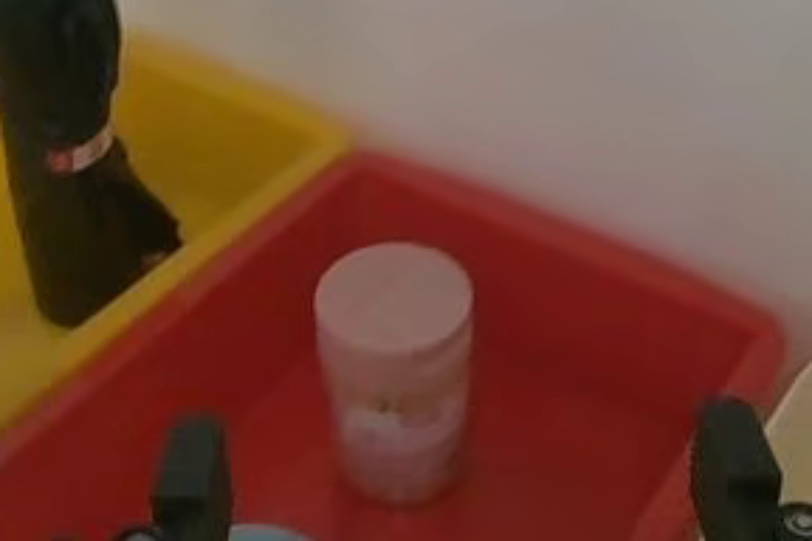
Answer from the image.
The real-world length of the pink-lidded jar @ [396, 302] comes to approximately 9.0 cm.
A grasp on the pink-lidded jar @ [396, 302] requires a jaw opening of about 4.4 cm.
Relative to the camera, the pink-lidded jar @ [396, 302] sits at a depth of 34.8 cm.
